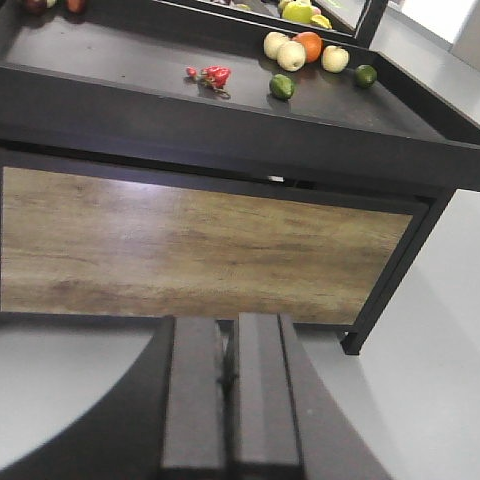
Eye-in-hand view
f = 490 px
Question: How far does the green oval fruit located at (282, 87) lie from the point of view of this shot in mm? No need to be exact.
Answer: Around 1160 mm.

Question: To grasp the green oval fruit located at (282, 87), what opening width is needed in mm? No need to be exact.
Answer: About 60 mm across.

